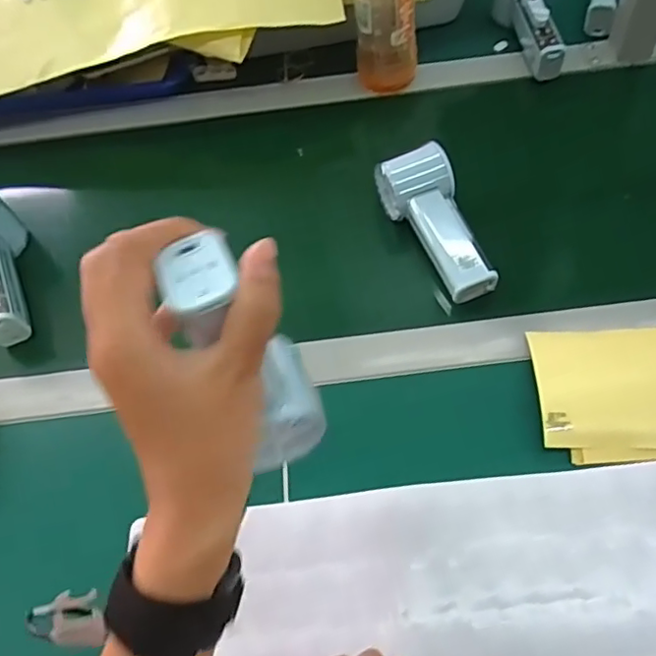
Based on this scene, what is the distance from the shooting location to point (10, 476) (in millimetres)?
466

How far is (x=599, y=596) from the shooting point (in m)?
0.347

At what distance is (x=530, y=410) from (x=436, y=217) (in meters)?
0.187

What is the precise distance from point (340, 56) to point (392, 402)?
44.1cm

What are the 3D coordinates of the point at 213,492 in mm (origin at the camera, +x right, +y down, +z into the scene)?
(-47, 69, 242)

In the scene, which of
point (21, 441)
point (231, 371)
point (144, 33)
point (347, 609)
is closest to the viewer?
point (231, 371)

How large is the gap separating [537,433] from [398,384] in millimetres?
110

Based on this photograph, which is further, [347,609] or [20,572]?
[20,572]

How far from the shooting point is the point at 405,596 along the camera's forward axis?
35.9 cm

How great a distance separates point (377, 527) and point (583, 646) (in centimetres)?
14.3

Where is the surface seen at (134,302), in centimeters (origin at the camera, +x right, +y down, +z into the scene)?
(-7.8, -1.0, 23.9)

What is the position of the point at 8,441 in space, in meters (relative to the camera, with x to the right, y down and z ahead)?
(-0.255, 0.091, 0.478)

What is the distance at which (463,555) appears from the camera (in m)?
0.364

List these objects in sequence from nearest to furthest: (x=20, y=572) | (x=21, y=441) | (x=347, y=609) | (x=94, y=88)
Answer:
(x=347, y=609), (x=20, y=572), (x=21, y=441), (x=94, y=88)

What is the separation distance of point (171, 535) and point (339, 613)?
0.173m

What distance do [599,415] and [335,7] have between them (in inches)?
18.06

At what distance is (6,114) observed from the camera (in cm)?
70.5

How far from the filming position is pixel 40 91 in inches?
26.52

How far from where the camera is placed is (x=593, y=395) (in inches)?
16.04

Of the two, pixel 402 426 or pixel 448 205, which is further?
pixel 448 205

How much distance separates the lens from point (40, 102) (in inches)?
27.08

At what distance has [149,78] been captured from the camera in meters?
0.669

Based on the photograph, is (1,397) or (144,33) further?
(144,33)
